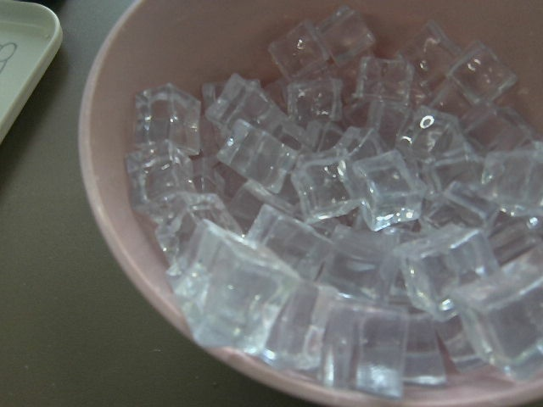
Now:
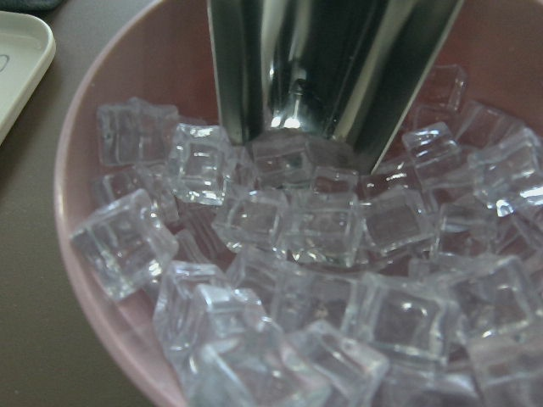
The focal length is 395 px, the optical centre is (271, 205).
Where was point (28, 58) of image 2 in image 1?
[35, 46]
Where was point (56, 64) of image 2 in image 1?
[63, 52]
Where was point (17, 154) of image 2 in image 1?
[25, 138]
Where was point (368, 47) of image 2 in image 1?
moved
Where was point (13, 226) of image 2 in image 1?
[23, 208]
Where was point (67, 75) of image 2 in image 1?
[74, 61]
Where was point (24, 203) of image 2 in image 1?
[33, 186]
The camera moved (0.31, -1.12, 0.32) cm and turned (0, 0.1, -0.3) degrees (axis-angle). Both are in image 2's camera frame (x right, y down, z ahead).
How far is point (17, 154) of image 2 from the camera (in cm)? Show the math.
In image 1: (25, 138)
Lens distortion: small
With the camera's turn undone = (25, 138) rotated by (0, -0.1, 0.3) degrees = (24, 137)
Shift in y = 137 − 154 = -17 px
Pixels from centre = 137 − 205 = -68 px
Depth = (focal length × move down − pixels from centre × move ahead) / shift = (395 × (-1.12) − (-68) × 0.32) / (-17) = (-442.4 − (-21.76)) / (-17) = -420.64 / (-17) = 24.7 cm
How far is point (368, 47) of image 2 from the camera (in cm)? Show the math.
In image 1: it moved, so can't triangulate
Depth by eye ≈ 15.2 cm
